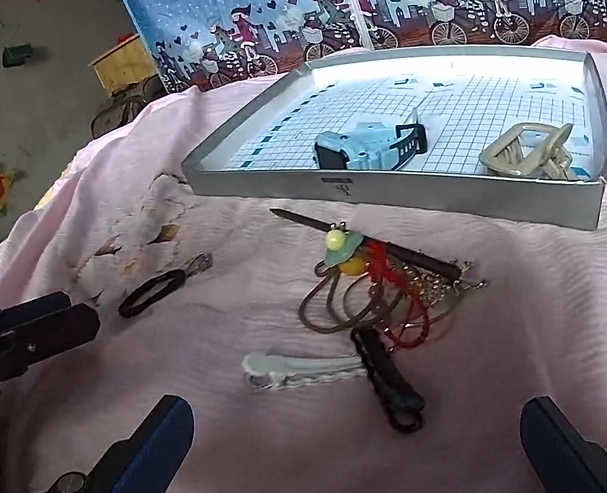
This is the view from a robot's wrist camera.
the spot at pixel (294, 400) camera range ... 5.8 inches
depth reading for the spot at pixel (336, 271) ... 8.6 inches
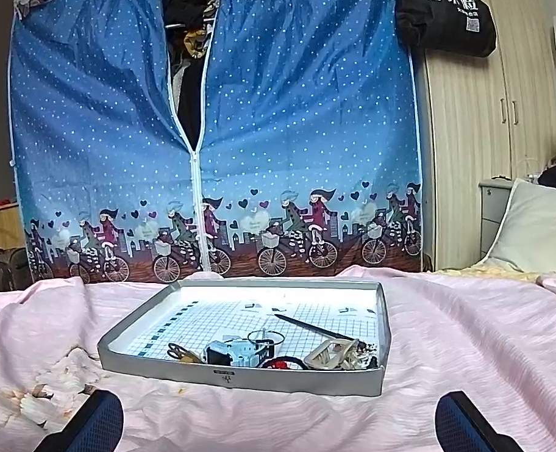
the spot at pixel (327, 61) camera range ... 46.5 inches
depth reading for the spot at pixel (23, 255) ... 51.6 inches
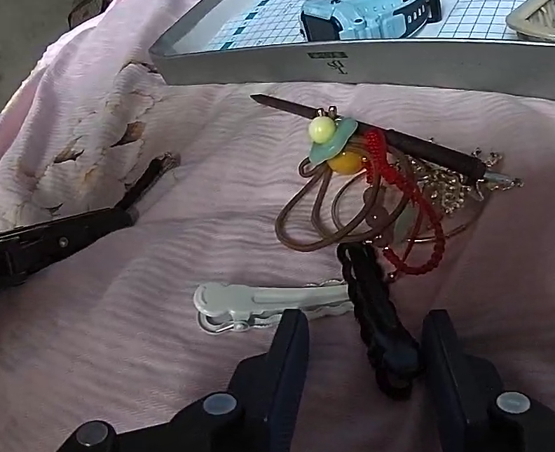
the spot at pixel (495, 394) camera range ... 2.9 inches
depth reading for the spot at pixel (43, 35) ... 75.2 inches
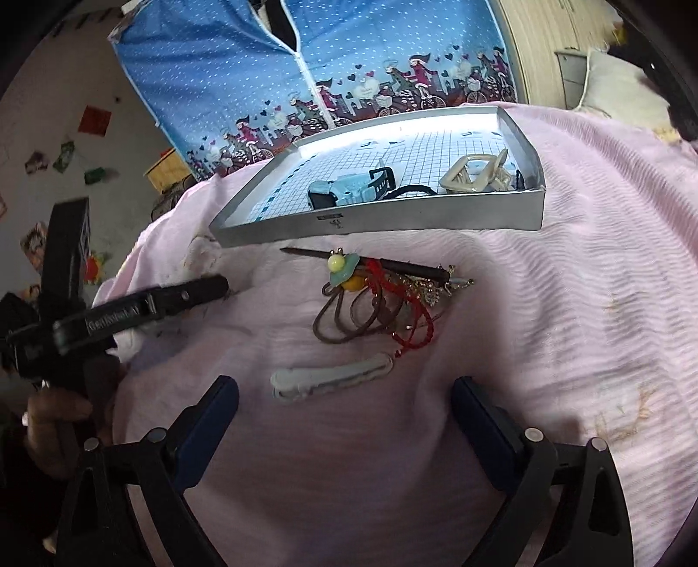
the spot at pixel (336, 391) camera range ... 4.5 inches
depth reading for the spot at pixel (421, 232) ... 7.2 inches
